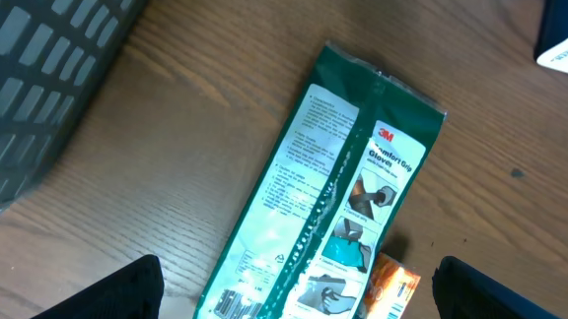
1. From the camera, how far is the surface at 271,138 (inches)?
12.8 inches
2. Guess how far the surface at 224,191 is from the lens. Use inches.
12.6 inches
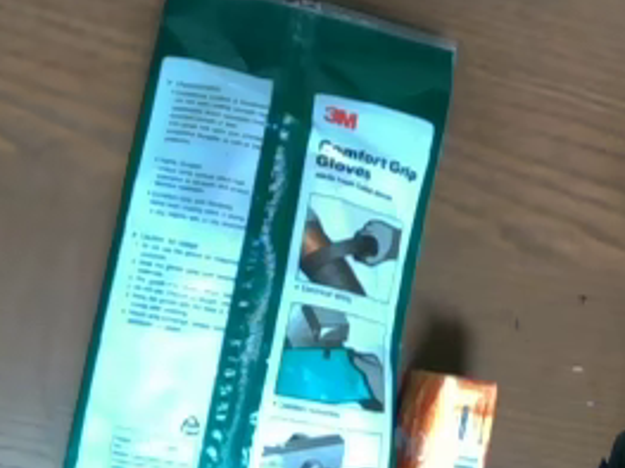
3. From the camera, how far is the surface at 352,41 (inches)?
14.0 inches
4. Guess how far the surface at 509,307 is from the lens. Use inches.
15.5 inches
